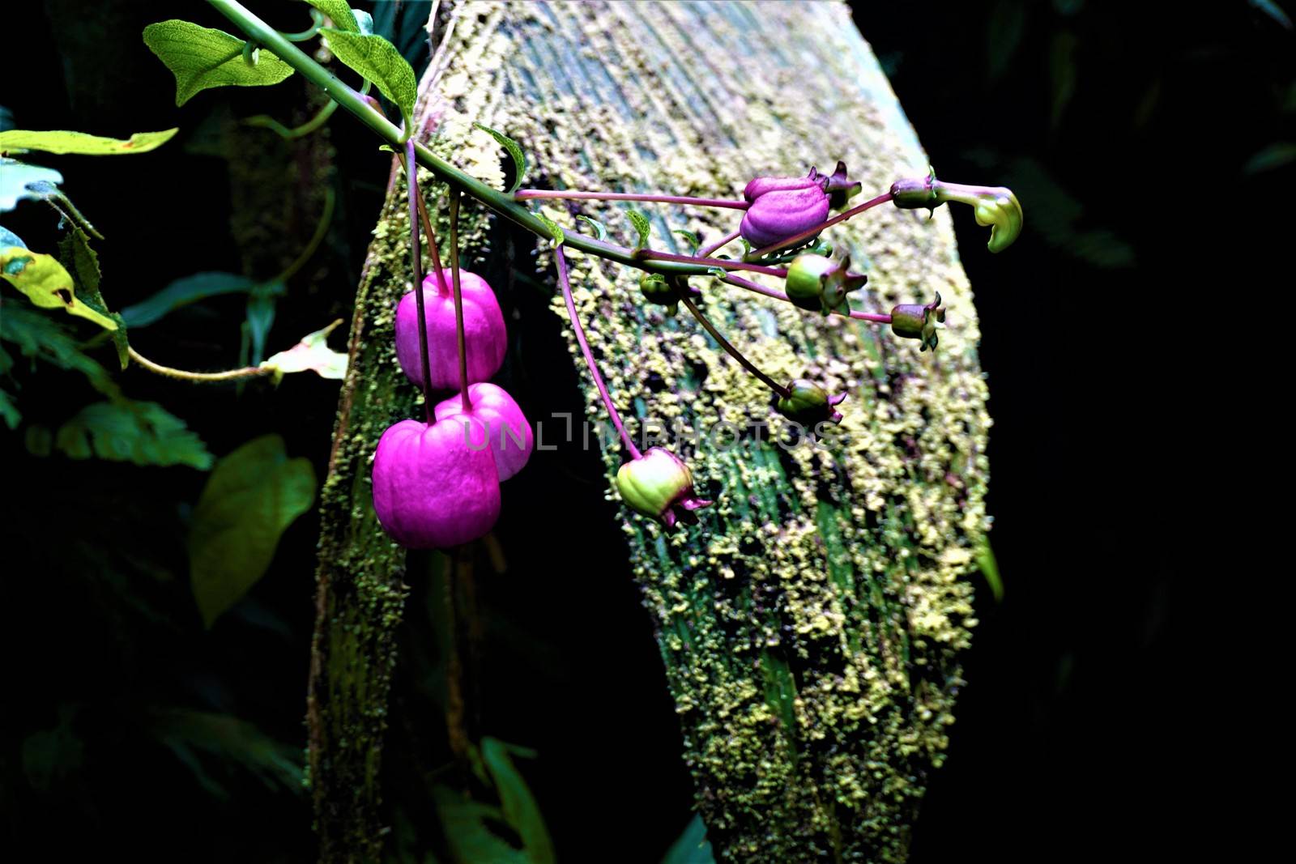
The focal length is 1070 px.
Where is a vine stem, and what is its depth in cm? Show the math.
Location: (419, 278)
Edge pixels: (408, 140), (429, 425)
Apparent size = √((429 − 408)² + (425 − 140)²) = 286 px
Actual size ≈ 4.1 cm
Distance from the camera = focal length × actual size / apparent size = 1070 × 4.1 / 286 = 15.3 cm
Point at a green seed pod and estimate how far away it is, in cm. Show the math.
Location: (658, 486)
Edge pixels: (622, 466), (697, 509)
Apparent size = √((697 − 622)² + (509 − 466)²) = 86 px
Actual size ≈ 1.3 cm
Distance from the camera = focal length × actual size / apparent size = 1070 × 1.3 / 86 = 16.2 cm
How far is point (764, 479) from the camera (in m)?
0.211
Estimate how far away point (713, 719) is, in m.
0.198
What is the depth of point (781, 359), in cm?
22.5
